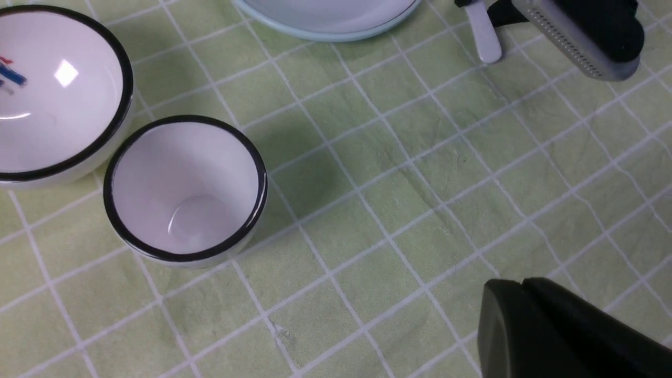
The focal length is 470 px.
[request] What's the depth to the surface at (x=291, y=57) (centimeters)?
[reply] Close to 35.8 cm.
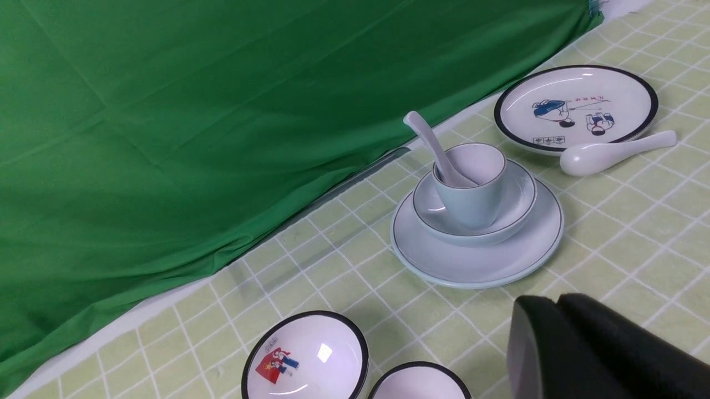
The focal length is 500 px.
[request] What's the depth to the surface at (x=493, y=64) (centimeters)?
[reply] Close to 72.9 cm.
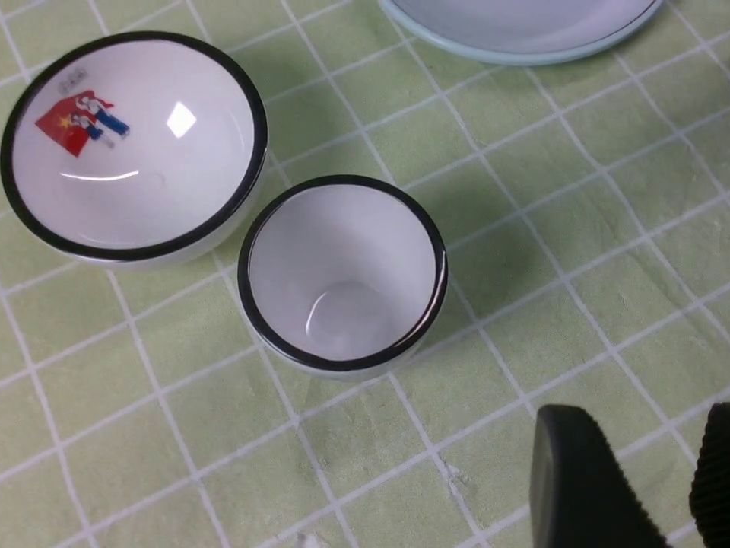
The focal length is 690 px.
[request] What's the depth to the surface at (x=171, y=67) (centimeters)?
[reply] Close to 32.6 cm.
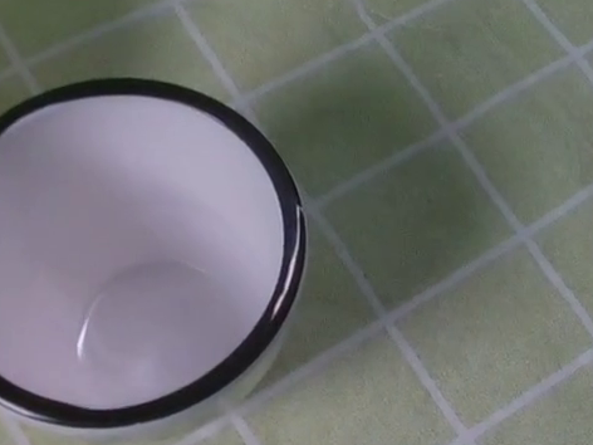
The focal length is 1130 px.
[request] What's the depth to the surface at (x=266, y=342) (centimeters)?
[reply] Close to 23.9 cm.
